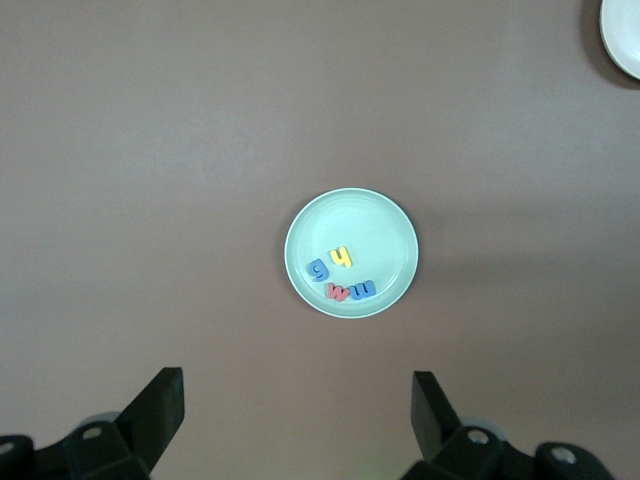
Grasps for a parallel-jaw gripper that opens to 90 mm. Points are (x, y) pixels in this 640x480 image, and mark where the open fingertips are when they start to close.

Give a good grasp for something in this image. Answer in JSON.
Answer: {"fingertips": [[350, 274], [350, 323]]}

